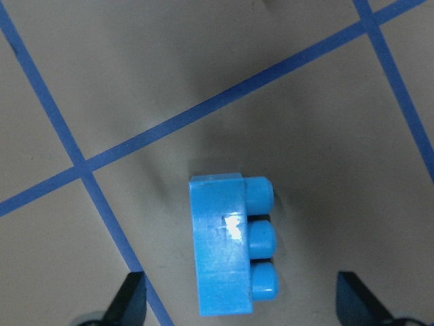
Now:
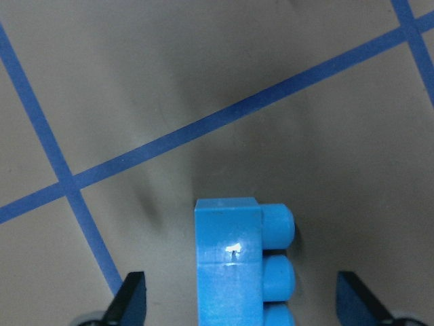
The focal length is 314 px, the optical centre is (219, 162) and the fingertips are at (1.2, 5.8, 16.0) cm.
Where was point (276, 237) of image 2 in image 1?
[258, 204]
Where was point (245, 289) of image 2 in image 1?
[234, 248]
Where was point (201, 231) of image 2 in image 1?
[194, 201]
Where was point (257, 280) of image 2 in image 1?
[243, 240]
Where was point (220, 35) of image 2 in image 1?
[206, 34]
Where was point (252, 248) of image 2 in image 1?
[238, 213]
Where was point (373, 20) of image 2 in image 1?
[336, 15]
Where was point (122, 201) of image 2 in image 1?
[129, 180]
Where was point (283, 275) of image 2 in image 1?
[265, 236]
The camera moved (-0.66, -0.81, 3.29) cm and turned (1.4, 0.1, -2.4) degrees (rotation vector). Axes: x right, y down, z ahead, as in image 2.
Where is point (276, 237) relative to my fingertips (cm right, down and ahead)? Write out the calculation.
Match in image 1: (258, 204)
Lens distortion: small
Corrected for the turn = (258, 204) rotated by (-1.4, -0.1, 2.4) degrees = (256, 213)
Disparity in y = 213 − 237 = -24 px
Pixels from centre = 213 − 162 = 51 px
Depth = (focal length × move down − pixels from centre × move ahead) ÷ disparity = (314 × (-0.81) − 51 × 3.29) ÷ (-24) = (-254.34 − 167.79) ÷ (-24) = -422.13 ÷ (-24) = 17.6 cm
Right of the camera = (x − centre x) × depth ÷ focal length = (276 − 219) × 17.6 ÷ 314 = 3.2 cm
Down from the camera = (y − centre y) × depth ÷ focal length = (237 − 162) × 17.6 ÷ 314 = 4.2 cm
From the fingertips = (right, down, depth) − fingertips = (3.2, 4.2, 17.6) − (1.2, 5.8, 16.0) = (2.0, -1.6, 1.6) cm
If I closed now, would that point be between the fingertips? no
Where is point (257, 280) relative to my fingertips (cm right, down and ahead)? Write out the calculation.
Match in image 1: (243, 240)
Lens distortion: small
Corrected for the turn = (243, 240) rotated by (-1.4, -0.1, 2.4) degrees = (239, 249)
Disparity in y = 249 − 280 = -31 px
Pixels from centre = 249 − 162 = 87 px
Depth = (focal length × move down − pixels from centre × move ahead) ÷ disparity = (314 × (-0.81) − 87 × 3.29) ÷ (-31) = (-254.34 − 286.23) ÷ (-31) = -540.57 ÷ (-31) = 17.4 cm
Right of the camera = (x − centre x) × depth ÷ focal length = (257 − 219) × 17.4 ÷ 314 = 2.1 cm
Down from the camera = (y − centre y) × depth ÷ focal length = (280 − 162) × 17.4 ÷ 314 = 6.5 cm
From the fingertips = (right, down, depth) − fingertips = (2.1, 6.5, 17.4) − (1.2, 5.8, 16.0) = (0.9, 0.7, 1.4) cm
If I closed now, would that point be between the fingertips? maybe
